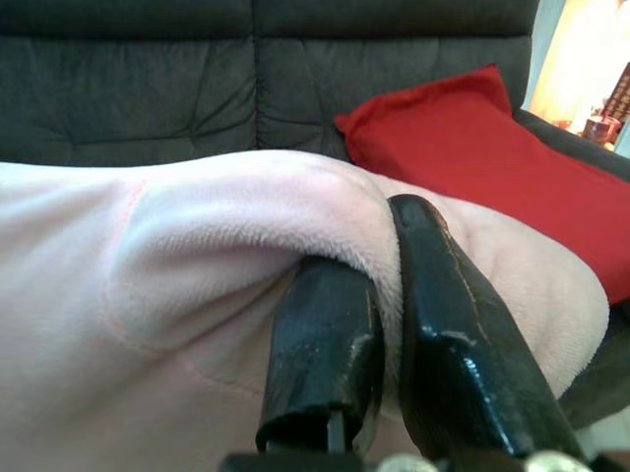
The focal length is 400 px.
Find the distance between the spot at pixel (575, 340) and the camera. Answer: 8.7 cm
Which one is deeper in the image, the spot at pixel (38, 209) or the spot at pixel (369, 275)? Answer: the spot at pixel (38, 209)
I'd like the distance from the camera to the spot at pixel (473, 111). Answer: 88.9 cm
